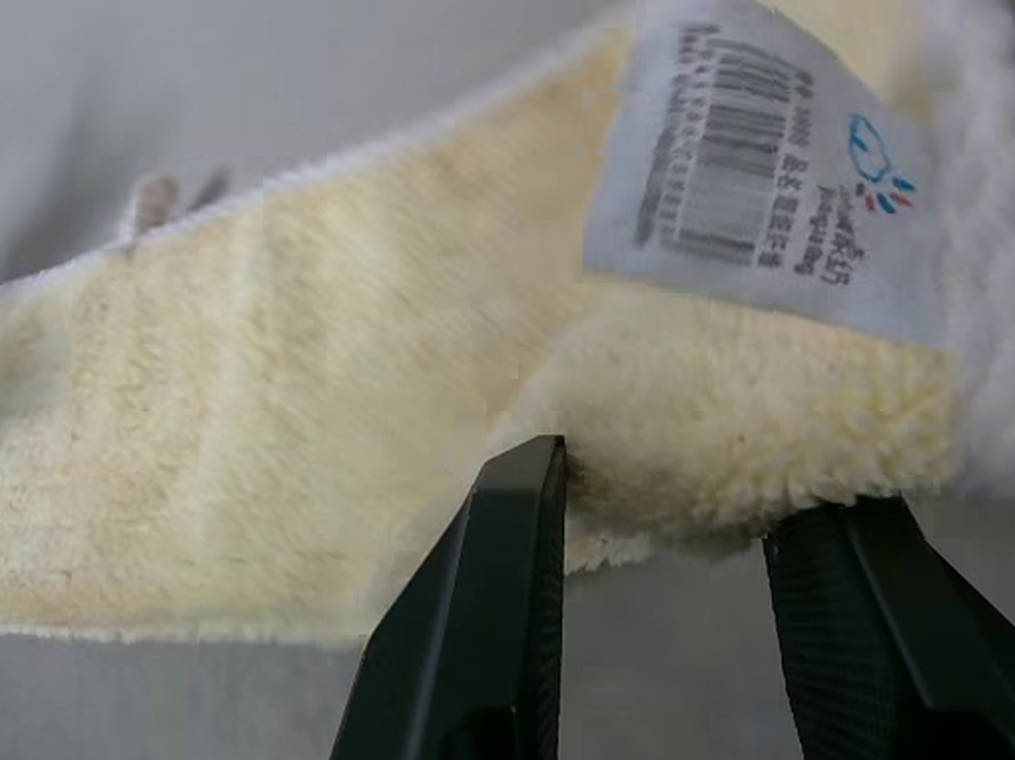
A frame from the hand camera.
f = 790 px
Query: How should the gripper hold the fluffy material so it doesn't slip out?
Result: Pinch a thick fold firmly
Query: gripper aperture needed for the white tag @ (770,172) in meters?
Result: 0.039 metres
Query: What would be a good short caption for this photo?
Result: Gripper at a fluffy yellow cloth
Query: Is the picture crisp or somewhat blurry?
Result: Somewhat blurry
